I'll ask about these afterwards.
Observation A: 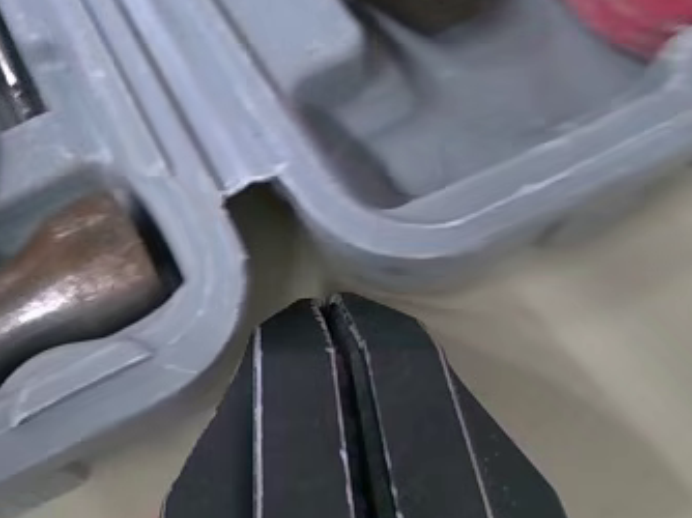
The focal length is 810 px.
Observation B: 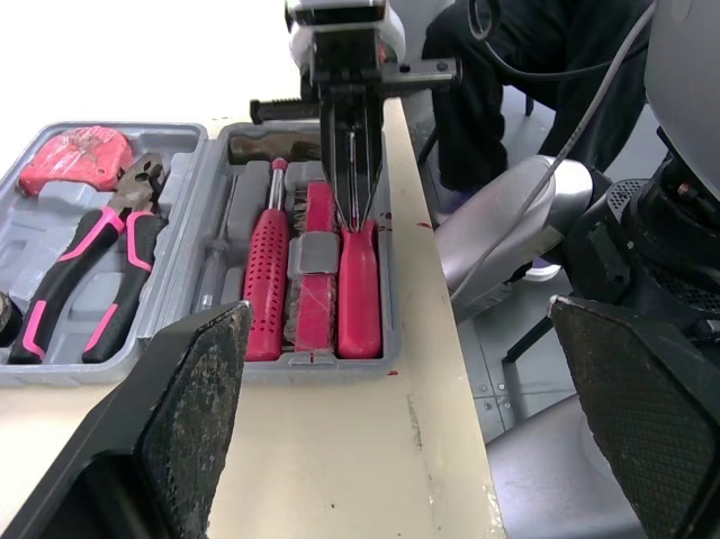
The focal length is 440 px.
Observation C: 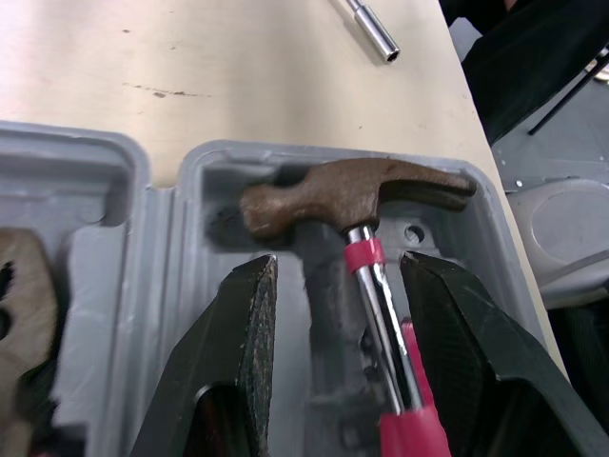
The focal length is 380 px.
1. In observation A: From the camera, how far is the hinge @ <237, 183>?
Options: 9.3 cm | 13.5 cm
9.3 cm
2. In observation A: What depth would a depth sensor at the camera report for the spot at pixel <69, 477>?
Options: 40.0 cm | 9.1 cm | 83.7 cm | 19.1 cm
9.1 cm
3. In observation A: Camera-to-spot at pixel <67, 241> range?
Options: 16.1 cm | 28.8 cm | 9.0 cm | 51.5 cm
9.0 cm
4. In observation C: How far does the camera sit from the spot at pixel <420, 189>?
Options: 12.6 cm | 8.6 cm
12.6 cm
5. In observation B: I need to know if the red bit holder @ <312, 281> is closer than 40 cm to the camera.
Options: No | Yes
Yes
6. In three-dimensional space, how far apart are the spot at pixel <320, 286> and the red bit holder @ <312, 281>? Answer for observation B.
0.5 cm
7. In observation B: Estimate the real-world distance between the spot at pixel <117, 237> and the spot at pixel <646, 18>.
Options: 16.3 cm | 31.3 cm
31.3 cm
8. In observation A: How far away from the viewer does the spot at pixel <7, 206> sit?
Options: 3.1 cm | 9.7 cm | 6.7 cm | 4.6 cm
9.7 cm
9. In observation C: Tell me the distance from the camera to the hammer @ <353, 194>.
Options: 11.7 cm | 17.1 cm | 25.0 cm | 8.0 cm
11.7 cm
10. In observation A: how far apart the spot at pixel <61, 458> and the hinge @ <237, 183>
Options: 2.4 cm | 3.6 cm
3.6 cm
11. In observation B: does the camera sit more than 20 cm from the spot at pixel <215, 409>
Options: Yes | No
No
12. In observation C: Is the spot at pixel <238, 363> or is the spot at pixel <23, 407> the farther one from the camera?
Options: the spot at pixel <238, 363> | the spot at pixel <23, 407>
the spot at pixel <23, 407>
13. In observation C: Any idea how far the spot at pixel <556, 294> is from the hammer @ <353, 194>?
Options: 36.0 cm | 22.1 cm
22.1 cm
